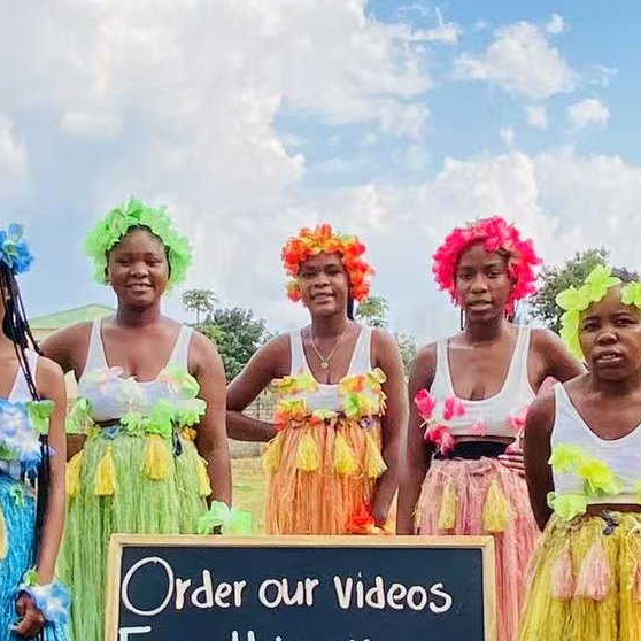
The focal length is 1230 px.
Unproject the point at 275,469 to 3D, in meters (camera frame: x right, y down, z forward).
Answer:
(-0.19, 0.61, 4.97)

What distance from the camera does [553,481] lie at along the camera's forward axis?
3.62 metres

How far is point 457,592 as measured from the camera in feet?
9.97

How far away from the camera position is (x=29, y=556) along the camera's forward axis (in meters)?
3.47

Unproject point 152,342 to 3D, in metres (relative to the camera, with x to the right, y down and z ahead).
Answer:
(-0.58, 0.08, 4.24)

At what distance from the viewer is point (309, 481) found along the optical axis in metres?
4.83

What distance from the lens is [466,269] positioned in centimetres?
441

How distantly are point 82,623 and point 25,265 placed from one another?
1.25 meters

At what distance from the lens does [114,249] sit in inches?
168

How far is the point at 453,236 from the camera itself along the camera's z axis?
14.8 feet

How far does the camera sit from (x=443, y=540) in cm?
305

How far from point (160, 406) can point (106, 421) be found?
0.21m

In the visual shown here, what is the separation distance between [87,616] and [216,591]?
1.19 m

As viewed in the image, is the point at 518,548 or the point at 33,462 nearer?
the point at 33,462

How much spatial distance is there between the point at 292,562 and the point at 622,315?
3.74 ft

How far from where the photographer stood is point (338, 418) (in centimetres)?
480

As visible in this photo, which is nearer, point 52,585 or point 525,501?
point 52,585

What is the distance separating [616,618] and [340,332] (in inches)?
78.7

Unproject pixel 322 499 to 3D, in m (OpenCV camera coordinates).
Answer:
(0.01, 0.71, 4.81)

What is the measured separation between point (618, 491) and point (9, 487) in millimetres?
1721

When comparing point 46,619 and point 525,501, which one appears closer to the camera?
point 46,619
